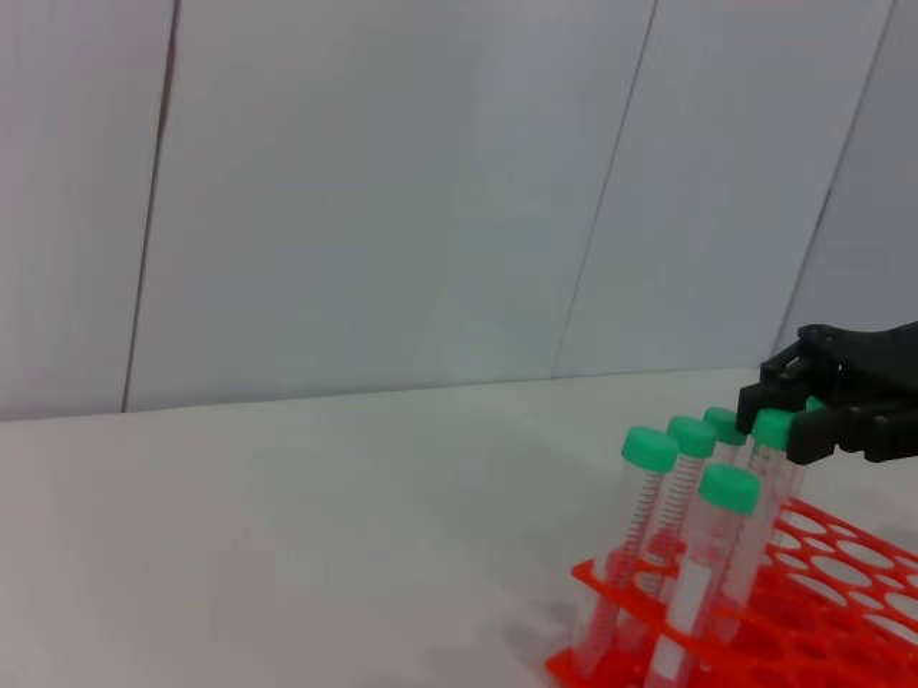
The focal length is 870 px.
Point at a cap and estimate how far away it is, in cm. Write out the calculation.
Pixel: (649, 447)
Edges: (625, 441), (676, 458)
Span in the image = √((676 − 625)² + (458 − 441)²) = 54 px
True span ≈ 2.1 cm
Depth = focal length × true span / span in the image = 870 × 2.1 / 54 = 33.8 cm
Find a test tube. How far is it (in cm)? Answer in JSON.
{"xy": [727, 490], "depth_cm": 31.4}
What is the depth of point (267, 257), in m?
0.56
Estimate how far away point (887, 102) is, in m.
0.93
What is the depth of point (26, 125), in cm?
44.7
